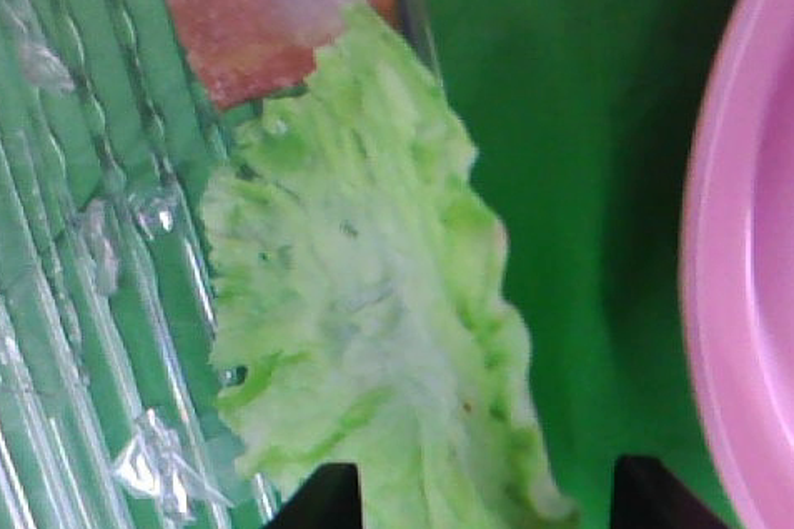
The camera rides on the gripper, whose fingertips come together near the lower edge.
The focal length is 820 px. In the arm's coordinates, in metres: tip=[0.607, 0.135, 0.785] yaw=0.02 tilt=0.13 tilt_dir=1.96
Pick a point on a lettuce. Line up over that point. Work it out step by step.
Lettuce: pixel (375, 338)
Spot straight below the gripper: (487, 396)
Gap right in the picture ≈ -0.022 m
Gap up in the picture ≈ 0.014 m
Picture right, in the arm's axes = (cos(yaw), sin(yaw)) = (cos(0.02), sin(0.02)) = (1.000, 0.020)
Picture up, in the arm's axes = (-sin(yaw), cos(yaw)) = (-0.020, 1.000)
Move = gap right × picture right + gap up × picture up = -0.022 × (1.000, 0.020) + 0.014 × (-0.020, 1.000) = (-0.022, 0.014) m
Target = tip + move = (0.607, 0.135) + (-0.022, 0.014) = (0.585, 0.149) m
Distance to move = √((-0.022)² + 0.014²) = 0.026 m
Lined up before the move (within 0.02 m)? 0.026 ≥ 0.02, so no
